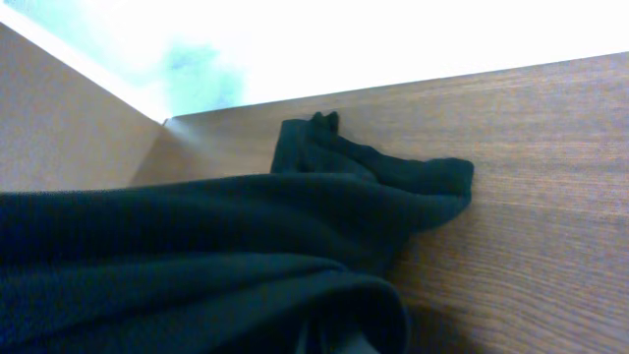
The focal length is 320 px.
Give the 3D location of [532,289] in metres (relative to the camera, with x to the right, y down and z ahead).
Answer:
(0.155, 0.080, 0.221)

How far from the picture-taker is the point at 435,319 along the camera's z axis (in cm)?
24.8

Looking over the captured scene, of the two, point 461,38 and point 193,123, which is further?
point 193,123

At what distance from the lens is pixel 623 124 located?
23.6cm

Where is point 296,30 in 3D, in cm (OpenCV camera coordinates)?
(-1.8, -17.4, 38.2)

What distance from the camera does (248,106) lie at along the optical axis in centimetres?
60.0

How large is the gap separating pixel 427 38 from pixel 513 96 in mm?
101

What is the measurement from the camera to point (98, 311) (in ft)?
0.207

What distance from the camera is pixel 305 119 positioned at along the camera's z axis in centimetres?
47.5

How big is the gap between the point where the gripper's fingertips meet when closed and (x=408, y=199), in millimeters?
182

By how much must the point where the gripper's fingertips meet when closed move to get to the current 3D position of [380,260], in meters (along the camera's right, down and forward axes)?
(0.059, 0.036, 0.174)

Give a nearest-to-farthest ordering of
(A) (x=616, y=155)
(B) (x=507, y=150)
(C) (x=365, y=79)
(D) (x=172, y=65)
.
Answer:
(A) (x=616, y=155) < (B) (x=507, y=150) < (C) (x=365, y=79) < (D) (x=172, y=65)

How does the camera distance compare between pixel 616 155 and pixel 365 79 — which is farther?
pixel 365 79

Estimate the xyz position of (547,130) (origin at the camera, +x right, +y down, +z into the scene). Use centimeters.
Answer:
(19.9, -3.8, 26.6)

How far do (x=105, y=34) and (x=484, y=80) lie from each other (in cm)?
60.7

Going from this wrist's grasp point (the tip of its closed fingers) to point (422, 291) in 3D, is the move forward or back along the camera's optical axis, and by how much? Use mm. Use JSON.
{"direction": "forward", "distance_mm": 169}

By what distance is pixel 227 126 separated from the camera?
2.007 feet

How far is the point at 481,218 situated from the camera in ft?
0.866

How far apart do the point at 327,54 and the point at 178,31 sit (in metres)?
0.236

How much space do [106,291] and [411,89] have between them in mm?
374

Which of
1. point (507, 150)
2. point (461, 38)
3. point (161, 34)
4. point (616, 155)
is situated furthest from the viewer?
point (161, 34)

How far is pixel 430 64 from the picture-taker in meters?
0.351

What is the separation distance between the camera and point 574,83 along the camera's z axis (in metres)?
0.271

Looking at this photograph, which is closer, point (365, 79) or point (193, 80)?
point (365, 79)

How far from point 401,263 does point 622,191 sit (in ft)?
0.540

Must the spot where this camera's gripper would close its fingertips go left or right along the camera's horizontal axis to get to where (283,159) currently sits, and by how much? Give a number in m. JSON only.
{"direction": "left", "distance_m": 0.037}

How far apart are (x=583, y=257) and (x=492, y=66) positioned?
199mm
